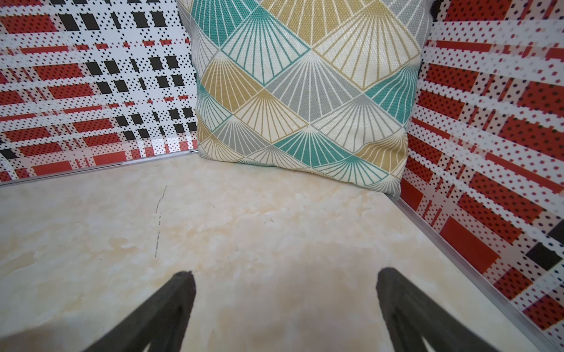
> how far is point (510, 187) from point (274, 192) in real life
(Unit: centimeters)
Looks like 30.3 cm.
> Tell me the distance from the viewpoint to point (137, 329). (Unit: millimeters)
That's 61 mm.
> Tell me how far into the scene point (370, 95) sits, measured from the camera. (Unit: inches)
Estimated at 9.4 in.
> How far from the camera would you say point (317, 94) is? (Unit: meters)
It's roughly 0.246 m from the lens.
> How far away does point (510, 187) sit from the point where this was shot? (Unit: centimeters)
Close to 22.8 cm.
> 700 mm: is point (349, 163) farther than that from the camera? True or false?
False
